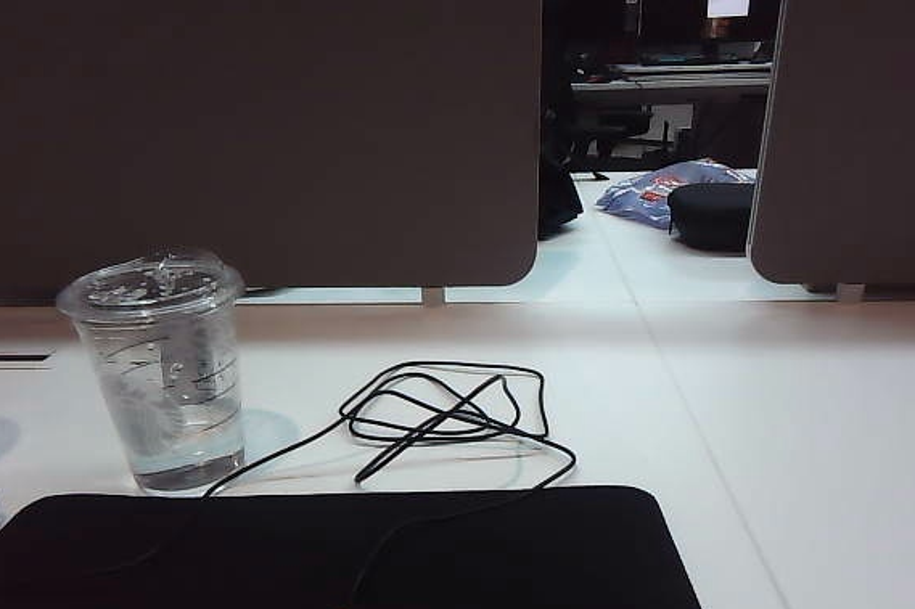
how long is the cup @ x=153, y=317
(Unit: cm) 13.4 cm
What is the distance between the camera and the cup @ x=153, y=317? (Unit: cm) 37.4 cm
